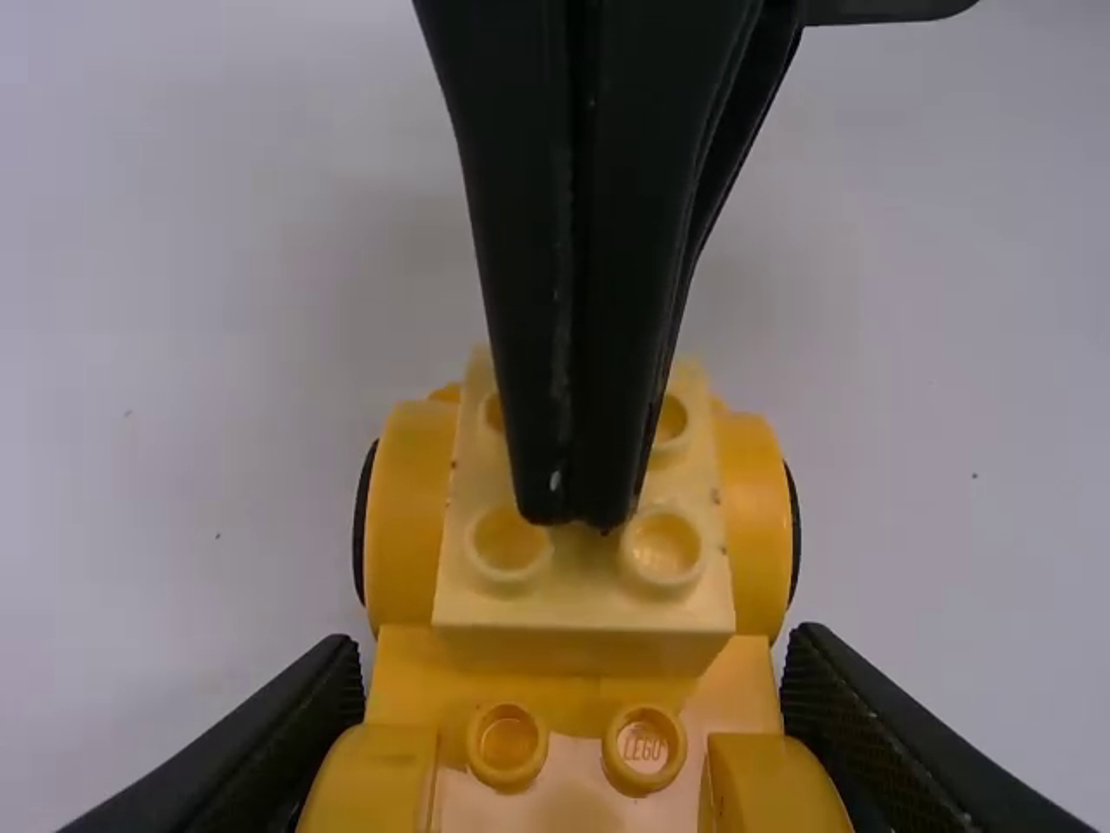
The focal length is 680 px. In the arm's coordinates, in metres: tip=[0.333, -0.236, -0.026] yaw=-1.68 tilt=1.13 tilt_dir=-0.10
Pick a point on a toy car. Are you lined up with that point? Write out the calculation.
Toy car: pixel (411, 538)
Going straight down, the gripper lands at: (573, 668)
Gap right in the image: about -0.021 m
Gap up in the image: about 0.010 m
Image right, in the arm's axes = (cos(yaw), sin(yaw)) = (cos(-1.68), sin(-1.68)) = (-0.109, -0.994)
Image up, in the arm's axes = (-sin(yaw), cos(yaw)) = (0.994, -0.109)
Move = gap right * image right + gap up * image up = -0.021 * (-0.109, -0.994) + 0.010 * (0.994, -0.109) = (0.012, 0.020) m
Target = tip + move = (0.333, -0.236) + (0.012, 0.020) = (0.345, -0.216) m
Length of the move = sqrt(0.012^2 + 0.020^2) = 0.023 m
Lined up (within 0.02 m)? 0.023 >= 0.02, so no
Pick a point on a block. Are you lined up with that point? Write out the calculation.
Block: pixel (581, 608)
Going straight down, the gripper lands at: (573, 668)
Gap right in the image: about 0.001 m
Gap up in the image: about -0.002 m
Image right, in the arm's axes = (cos(yaw), sin(yaw)) = (cos(-1.68), sin(-1.68)) = (-0.109, -0.994)
Image up, in the arm's axes = (-sin(yaw), cos(yaw)) = (0.994, -0.109)
Move = gap right * image right + gap up * image up = 0.001 * (-0.109, -0.994) + (-0.002) * (0.994, -0.109) = (-0.002, -0.001) m
Target = tip + move = (0.333, -0.236) + (-0.002, -0.001) = (0.331, -0.237) m
Length of the move = sqrt((-0.002)^2 + (-0.001)^2) = 0.002 m
Lined up (within 0.02 m)? 0.002 < 0.02, so yes
